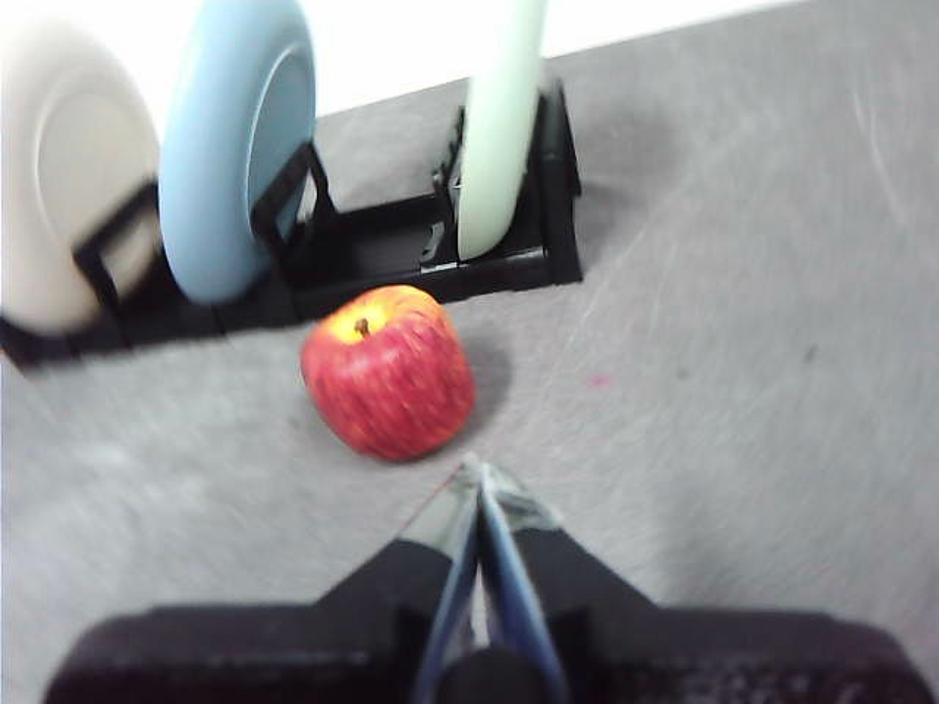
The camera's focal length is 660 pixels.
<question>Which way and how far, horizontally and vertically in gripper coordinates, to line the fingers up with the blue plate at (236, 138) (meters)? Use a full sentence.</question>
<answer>To line the gripper up with the blue plate at (236, 138) in its own frame, it should move 0.122 m left and 0.051 m up.</answer>
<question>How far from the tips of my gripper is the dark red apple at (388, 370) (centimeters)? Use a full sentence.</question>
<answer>The dark red apple at (388, 370) sits 13.8 cm from the gripper's fingertips.</answer>
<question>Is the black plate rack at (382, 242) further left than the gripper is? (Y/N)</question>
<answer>Y</answer>
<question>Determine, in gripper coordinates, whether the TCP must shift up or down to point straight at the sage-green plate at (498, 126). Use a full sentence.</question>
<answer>In the gripper's frame, the vertical direction toward the sage-green plate at (498, 126) is up.</answer>
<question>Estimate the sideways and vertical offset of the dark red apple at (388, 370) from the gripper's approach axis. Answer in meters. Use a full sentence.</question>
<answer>To line the gripper up with the dark red apple at (388, 370) in its own frame, it should move 0.037 m left and 0.031 m down.</answer>
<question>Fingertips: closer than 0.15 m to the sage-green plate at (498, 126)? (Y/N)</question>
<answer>N</answer>
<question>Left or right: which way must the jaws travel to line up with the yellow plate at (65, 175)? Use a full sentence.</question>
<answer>From the hand's current position, the yellow plate at (65, 175) is to the left.</answer>
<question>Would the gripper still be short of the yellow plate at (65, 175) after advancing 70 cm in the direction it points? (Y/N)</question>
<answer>N</answer>
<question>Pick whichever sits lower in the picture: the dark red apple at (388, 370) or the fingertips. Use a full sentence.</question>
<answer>In the picture, the fingertips appear lower than the dark red apple at (388, 370).</answer>
